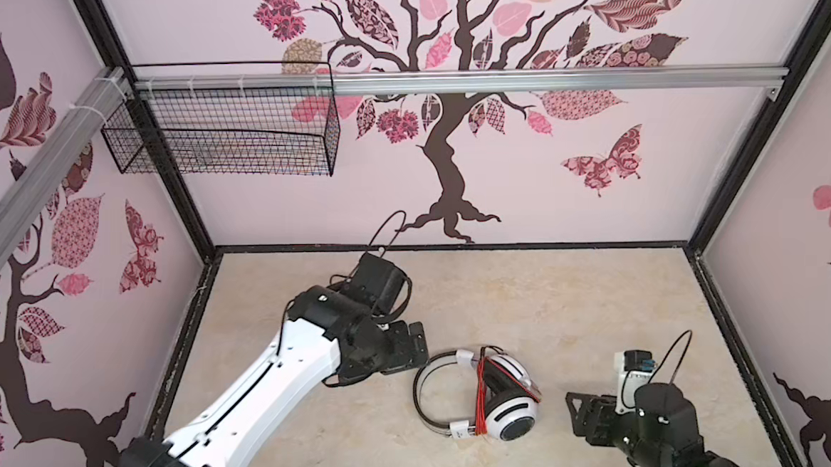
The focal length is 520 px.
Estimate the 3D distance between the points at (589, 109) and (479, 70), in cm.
24.2
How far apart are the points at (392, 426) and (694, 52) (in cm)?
87.4
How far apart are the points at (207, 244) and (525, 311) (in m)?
0.75
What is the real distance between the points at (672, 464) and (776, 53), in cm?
79.0
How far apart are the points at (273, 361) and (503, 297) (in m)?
0.71
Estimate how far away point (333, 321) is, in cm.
54.9
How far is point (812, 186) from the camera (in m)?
0.90
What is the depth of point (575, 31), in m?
0.90
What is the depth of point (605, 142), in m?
1.09
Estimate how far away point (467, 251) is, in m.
1.23
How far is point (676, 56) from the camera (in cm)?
93.2
